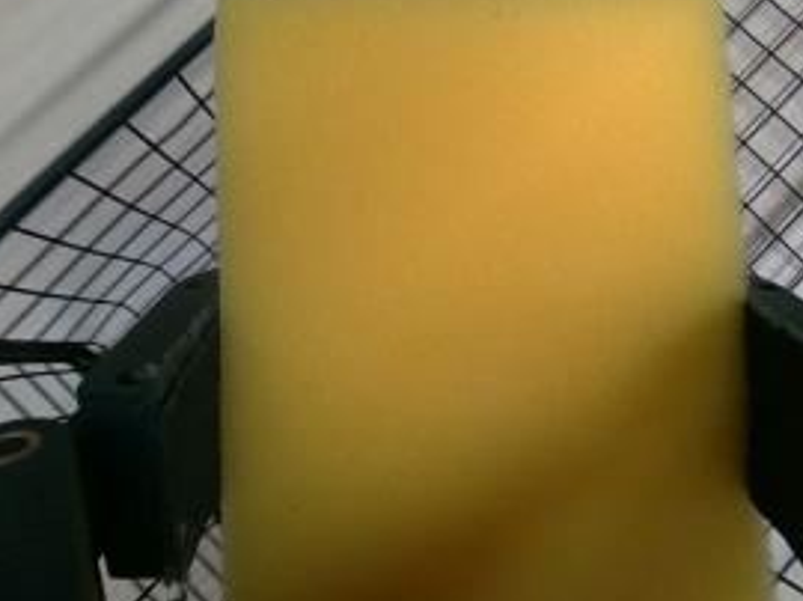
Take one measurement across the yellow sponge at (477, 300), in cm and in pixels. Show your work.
Physical span: about 6.5 cm
Edge pixels: (224, 304), (741, 297)
Span in the image = sqrt((741 - 224)^2 + (304 - 297)^2) = 517 px
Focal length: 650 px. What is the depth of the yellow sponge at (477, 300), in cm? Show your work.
Depth = focal length * physical span / span in the image = 650 * 6.5 / 517 = 8.2 cm
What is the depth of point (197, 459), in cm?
7.4
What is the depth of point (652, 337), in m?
0.081
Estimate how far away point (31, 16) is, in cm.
19.2
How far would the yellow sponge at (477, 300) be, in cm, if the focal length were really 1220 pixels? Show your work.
Depth = focal length * physical span / span in the image = 1220 * 6.5 / 517 = 15.3 cm
